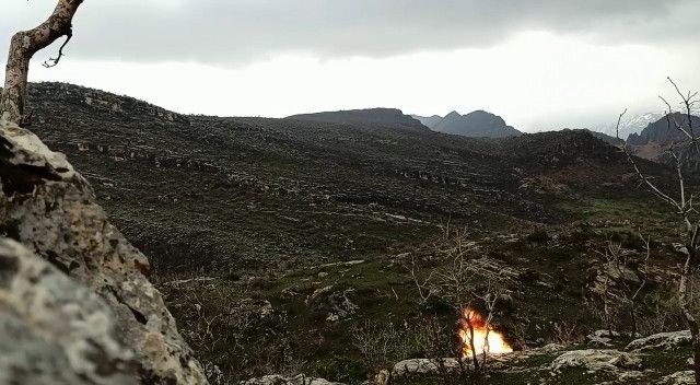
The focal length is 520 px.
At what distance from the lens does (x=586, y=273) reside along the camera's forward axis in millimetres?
46719

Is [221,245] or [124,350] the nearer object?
[124,350]

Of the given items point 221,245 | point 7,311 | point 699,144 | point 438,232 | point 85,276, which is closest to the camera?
point 7,311

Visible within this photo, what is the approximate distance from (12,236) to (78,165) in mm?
78859

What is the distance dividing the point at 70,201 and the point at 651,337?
25.8 metres

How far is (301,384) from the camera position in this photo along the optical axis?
20812 millimetres

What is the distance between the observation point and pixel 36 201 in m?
5.26

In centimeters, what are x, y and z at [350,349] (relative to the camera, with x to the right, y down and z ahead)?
(4, 1042, 3469)

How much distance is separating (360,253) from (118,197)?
109 feet

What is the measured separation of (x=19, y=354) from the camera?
81.8 inches

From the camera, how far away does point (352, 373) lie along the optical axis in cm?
2706

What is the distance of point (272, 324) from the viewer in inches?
1537

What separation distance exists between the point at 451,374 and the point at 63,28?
2045 centimetres

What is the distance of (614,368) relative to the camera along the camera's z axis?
20094mm

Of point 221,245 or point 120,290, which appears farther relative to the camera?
point 221,245

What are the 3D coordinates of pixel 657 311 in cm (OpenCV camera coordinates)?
(1937, 747, 3288)

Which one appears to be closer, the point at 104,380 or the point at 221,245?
the point at 104,380

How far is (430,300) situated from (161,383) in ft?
115

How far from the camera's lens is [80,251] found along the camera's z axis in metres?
5.50

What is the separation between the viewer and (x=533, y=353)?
25750 millimetres

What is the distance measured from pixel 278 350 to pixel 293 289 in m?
9.45

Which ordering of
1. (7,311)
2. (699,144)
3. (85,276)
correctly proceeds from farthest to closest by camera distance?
(699,144) > (85,276) > (7,311)

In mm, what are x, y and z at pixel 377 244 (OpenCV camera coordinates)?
(3570, 6650, 66875)
